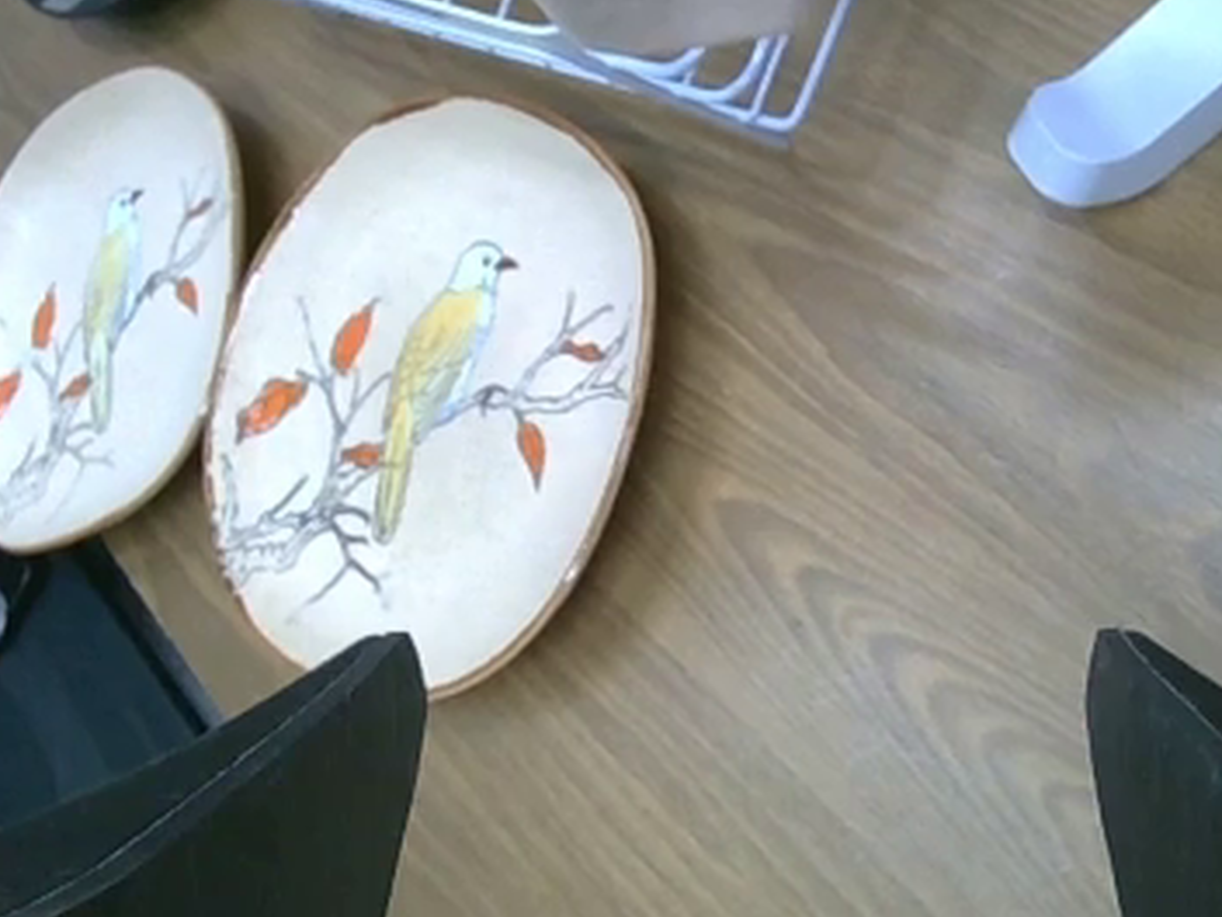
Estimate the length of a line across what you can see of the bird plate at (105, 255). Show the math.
True size: about 20.0 cm
Edges: (33, 552), (146, 68)
Size in pixels = sqrt((146 - 33)^2 + (552 - 68)^2) = 497 px
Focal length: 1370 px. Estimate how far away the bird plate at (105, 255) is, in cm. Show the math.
Depth = focal length * true size / size in pixels = 1370 * 20.0 / 497 = 55.1 cm
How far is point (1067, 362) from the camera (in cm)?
34.5
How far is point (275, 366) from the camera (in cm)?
48.7
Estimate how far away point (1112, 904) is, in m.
0.32
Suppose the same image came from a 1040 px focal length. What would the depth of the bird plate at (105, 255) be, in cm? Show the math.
Depth = focal length * true size / size in pixels = 1040 * 20.0 / 497 = 41.9 cm
